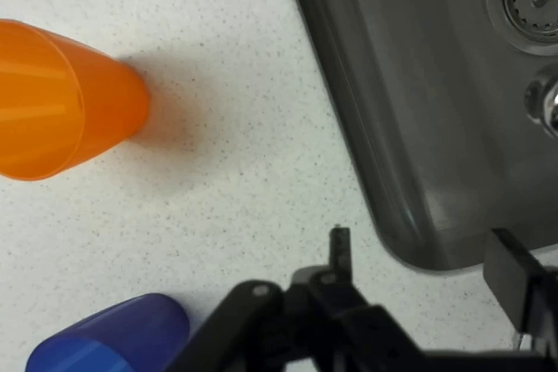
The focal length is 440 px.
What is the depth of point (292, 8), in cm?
26.5
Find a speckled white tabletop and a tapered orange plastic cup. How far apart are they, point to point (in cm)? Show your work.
Speckled white tabletop: at (249, 178), depth ≈ 29.6 cm
Tapered orange plastic cup: at (64, 100), depth ≈ 28.9 cm
Offset in the image plane ≈ 13.1 cm
Depth offset = 29.6 - 28.9 = 0.7 cm
Distance = √(offset in the image plane² + depth offset²) = √(13.1² + 0.7²) = 13.1 cm
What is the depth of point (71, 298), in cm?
34.3
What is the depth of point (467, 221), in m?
0.416
